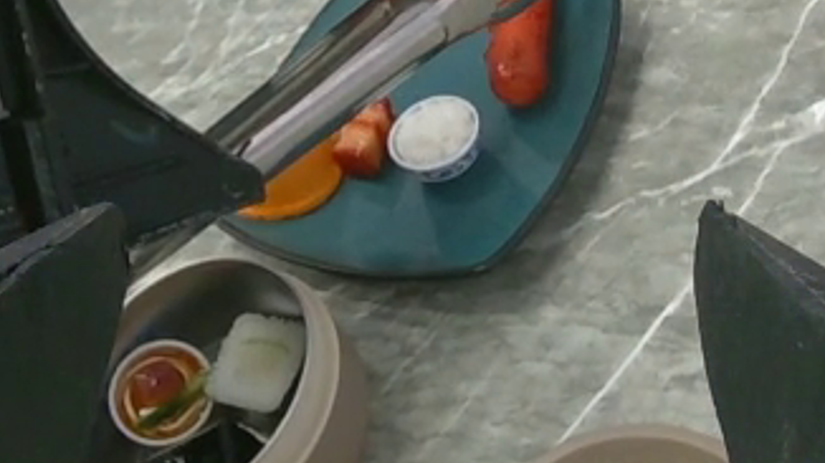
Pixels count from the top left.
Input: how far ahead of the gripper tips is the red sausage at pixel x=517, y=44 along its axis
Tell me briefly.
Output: Still 234 mm.
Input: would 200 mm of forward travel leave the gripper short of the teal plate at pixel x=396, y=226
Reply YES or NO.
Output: NO.
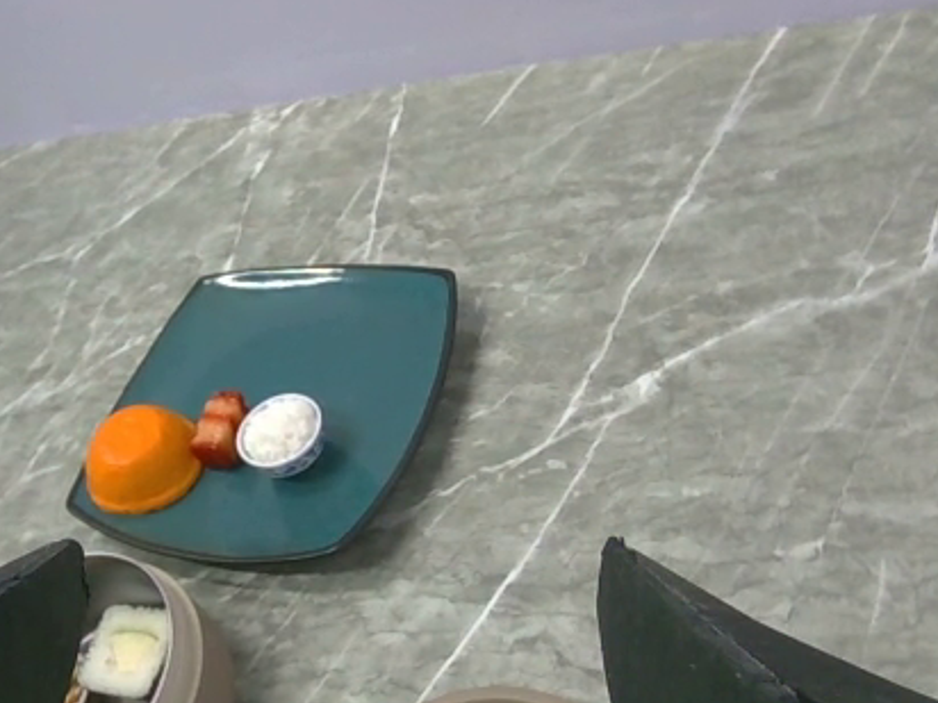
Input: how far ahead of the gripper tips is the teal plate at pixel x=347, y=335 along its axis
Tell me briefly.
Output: Still 269 mm.
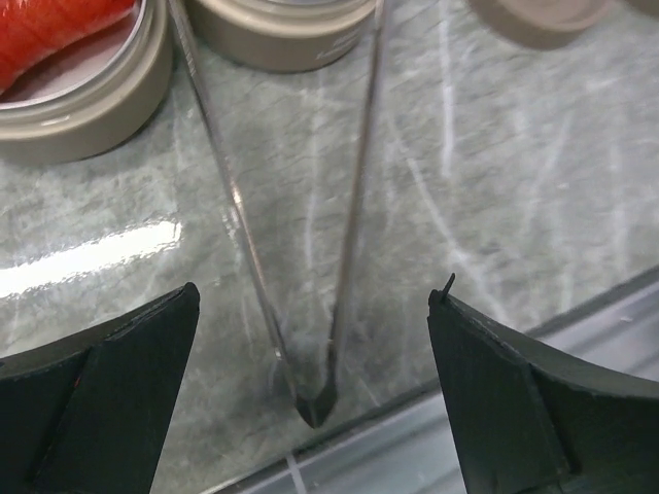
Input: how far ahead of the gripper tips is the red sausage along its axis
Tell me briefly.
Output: Still 93 mm.
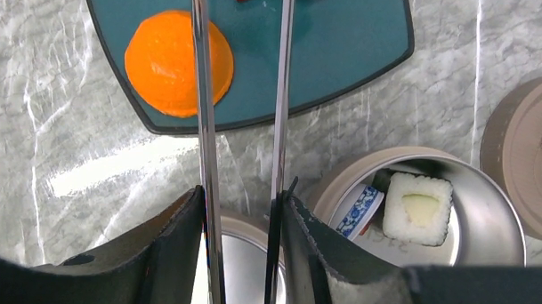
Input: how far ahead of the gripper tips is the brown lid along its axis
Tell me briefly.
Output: Still 66 mm.
